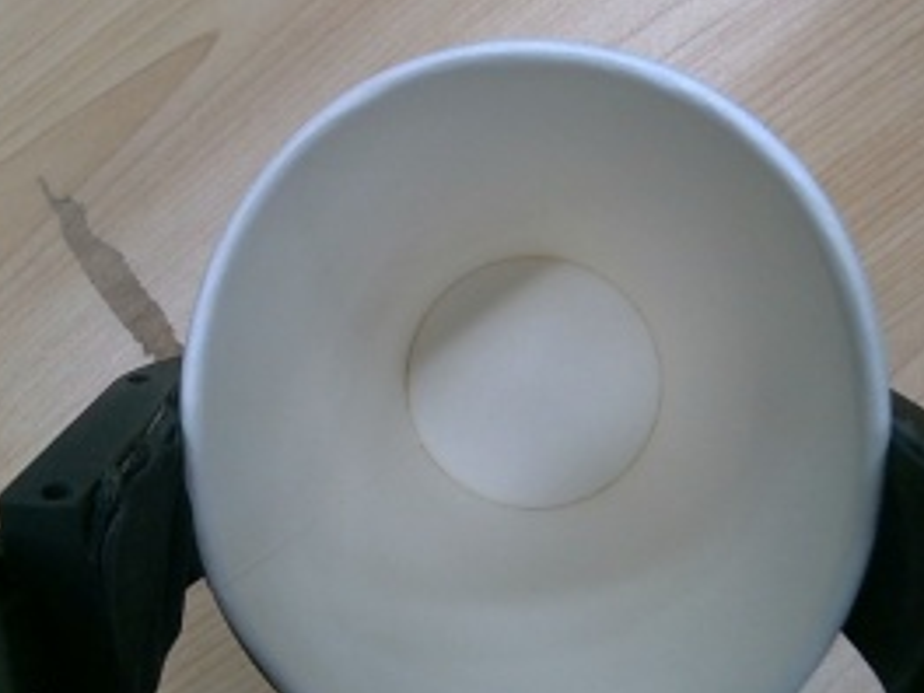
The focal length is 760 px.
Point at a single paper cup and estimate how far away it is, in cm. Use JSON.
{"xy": [533, 428], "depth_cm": 14.6}
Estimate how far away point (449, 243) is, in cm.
12.4
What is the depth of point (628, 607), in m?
0.10
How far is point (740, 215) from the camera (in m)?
0.09
